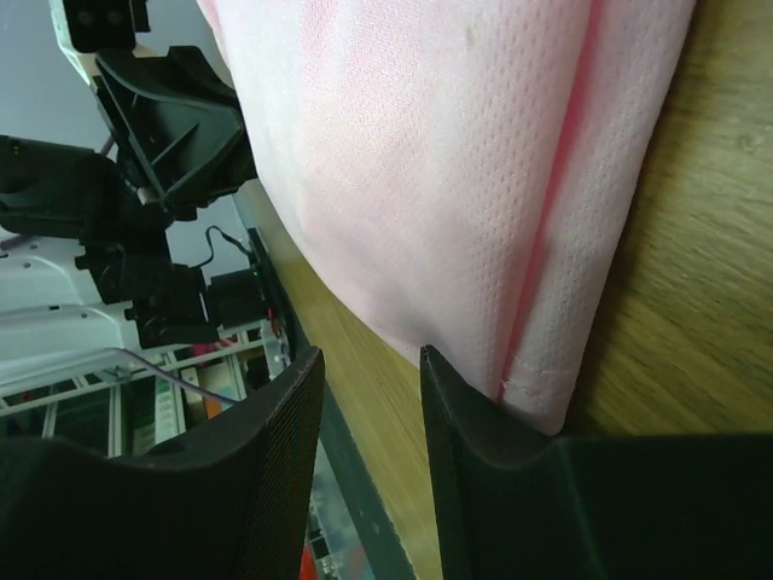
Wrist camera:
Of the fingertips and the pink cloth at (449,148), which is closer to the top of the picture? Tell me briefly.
The pink cloth at (449,148) is nearer the top of the picture than the fingertips.
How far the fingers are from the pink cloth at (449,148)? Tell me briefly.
Measured at the fingertips, my distance to the pink cloth at (449,148) is 7.8 centimetres.
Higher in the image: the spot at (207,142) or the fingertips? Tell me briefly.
The spot at (207,142) is higher in the image.
